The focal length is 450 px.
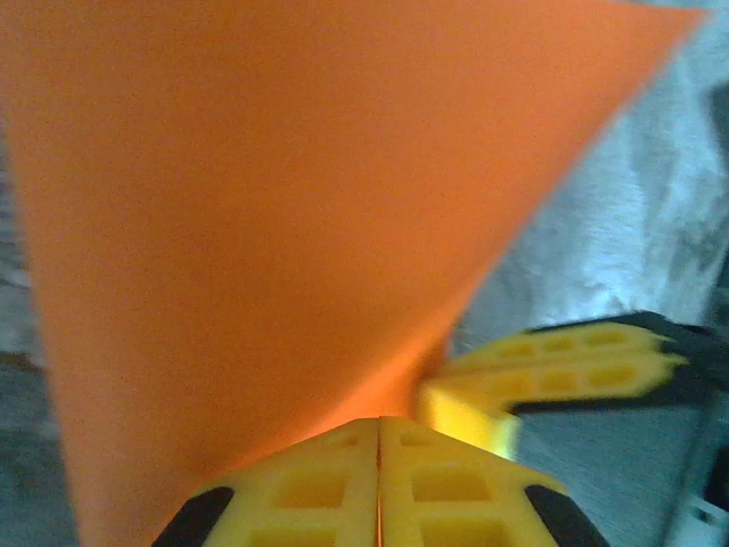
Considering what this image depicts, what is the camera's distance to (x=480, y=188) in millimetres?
124

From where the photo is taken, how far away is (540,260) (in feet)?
0.536

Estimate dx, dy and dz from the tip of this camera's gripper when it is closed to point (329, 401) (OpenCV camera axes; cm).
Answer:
(-1.1, -0.6, 0.9)

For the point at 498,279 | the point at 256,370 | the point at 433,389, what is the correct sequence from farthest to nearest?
the point at 498,279
the point at 433,389
the point at 256,370

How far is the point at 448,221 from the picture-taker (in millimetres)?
117

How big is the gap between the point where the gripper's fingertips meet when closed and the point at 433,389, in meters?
0.033

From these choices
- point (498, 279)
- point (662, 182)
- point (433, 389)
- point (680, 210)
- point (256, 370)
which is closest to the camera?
point (256, 370)

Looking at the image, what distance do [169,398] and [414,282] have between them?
61 mm

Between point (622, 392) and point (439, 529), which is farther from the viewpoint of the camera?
point (622, 392)

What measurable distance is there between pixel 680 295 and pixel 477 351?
302mm

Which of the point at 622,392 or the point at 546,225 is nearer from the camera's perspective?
the point at 622,392

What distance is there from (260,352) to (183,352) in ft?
0.048

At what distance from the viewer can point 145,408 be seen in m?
0.071

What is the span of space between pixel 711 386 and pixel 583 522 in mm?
50

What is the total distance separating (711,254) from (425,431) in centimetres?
43.5

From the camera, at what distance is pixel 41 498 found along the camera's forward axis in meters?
0.068

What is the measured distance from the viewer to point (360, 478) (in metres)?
0.066

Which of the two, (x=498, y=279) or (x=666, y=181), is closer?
(x=498, y=279)

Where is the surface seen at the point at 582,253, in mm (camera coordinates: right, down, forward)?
(90, -9, 189)

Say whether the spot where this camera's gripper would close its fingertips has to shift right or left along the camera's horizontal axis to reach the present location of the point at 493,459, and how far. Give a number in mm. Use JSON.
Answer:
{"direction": "right", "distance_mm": 18}

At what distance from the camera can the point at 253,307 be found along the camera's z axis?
0.261 ft

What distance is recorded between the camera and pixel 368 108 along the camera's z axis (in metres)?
0.086

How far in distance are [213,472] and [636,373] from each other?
0.298 feet

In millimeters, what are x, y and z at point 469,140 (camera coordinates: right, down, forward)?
(26, -34, 115)

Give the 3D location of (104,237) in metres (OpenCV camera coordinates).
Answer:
(-0.037, -0.005, 0.061)

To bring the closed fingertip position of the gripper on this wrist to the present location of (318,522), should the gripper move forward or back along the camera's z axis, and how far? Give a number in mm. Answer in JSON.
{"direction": "back", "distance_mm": 35}

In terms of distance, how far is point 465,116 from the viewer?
0.364ft
